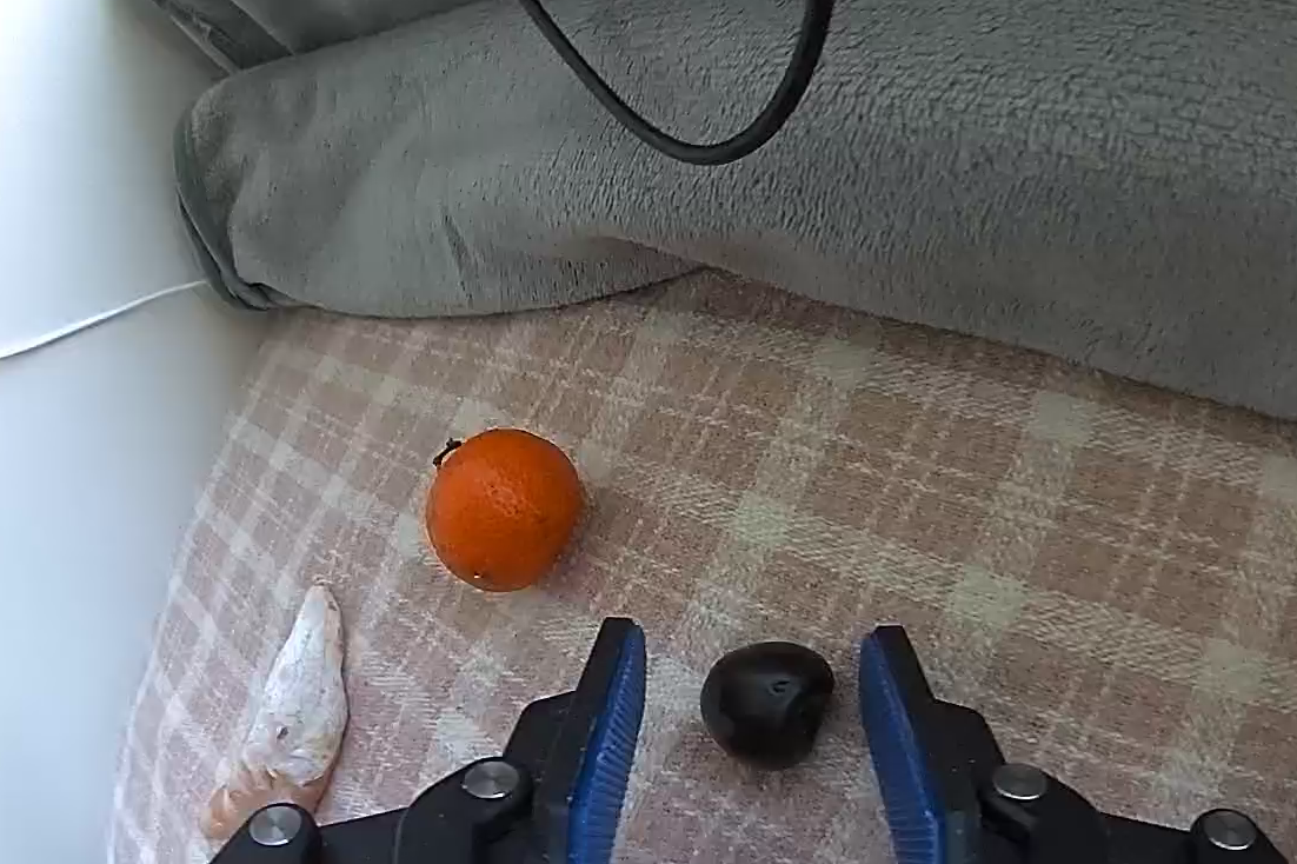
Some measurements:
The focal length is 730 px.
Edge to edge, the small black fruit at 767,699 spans 0.022 meters.
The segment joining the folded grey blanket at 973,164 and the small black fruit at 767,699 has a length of 0.093 meters.
